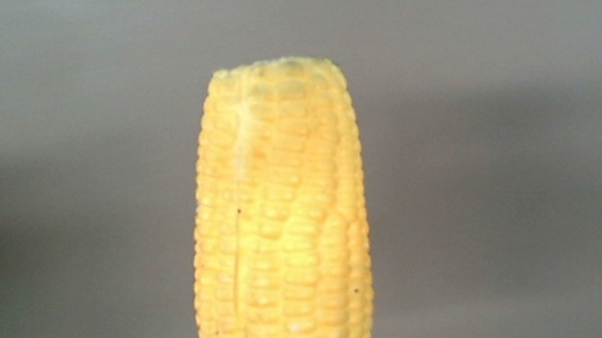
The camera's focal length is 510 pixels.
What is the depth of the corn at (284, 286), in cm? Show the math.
Actual span ≈ 4.4 cm
Edges: (196, 286), (371, 286)
Span in pixels = 371 − 196 = 175 px
Depth = focal length × actual span ÷ span in pixels = 510 × 4.4 ÷ 175 = 12.8 cm
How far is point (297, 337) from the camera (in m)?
0.120
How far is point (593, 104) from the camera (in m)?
0.375
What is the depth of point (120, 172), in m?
0.379
